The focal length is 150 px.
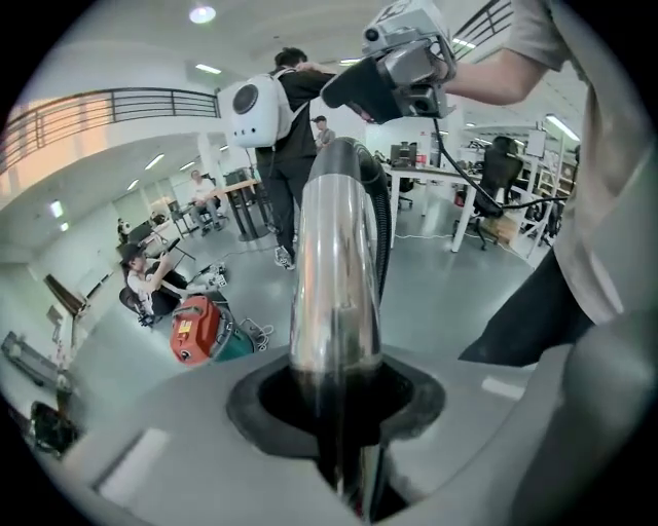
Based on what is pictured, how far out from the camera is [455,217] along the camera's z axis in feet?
6.824

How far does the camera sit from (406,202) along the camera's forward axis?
2.718 metres

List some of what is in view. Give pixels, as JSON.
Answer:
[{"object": "wand", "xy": [334, 289]}]

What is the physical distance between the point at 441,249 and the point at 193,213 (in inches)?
166.44

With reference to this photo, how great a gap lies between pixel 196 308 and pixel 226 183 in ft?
13.963

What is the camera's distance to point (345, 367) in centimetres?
7.0

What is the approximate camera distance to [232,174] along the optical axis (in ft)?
10.490

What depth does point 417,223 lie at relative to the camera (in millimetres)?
1958

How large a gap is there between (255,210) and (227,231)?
115.2cm

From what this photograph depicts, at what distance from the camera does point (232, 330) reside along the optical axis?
563 millimetres

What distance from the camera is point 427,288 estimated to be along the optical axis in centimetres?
105.8

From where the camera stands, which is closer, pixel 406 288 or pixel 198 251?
pixel 406 288

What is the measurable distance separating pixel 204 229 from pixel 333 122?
12.617 ft

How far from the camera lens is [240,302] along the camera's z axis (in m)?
1.110

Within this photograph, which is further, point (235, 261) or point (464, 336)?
point (235, 261)

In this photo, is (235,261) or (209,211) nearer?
(235,261)

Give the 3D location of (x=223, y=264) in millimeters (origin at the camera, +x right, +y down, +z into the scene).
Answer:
(-1158, 2, 1468)

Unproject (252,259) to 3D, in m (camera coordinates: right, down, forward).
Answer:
(-0.876, -0.054, 1.599)
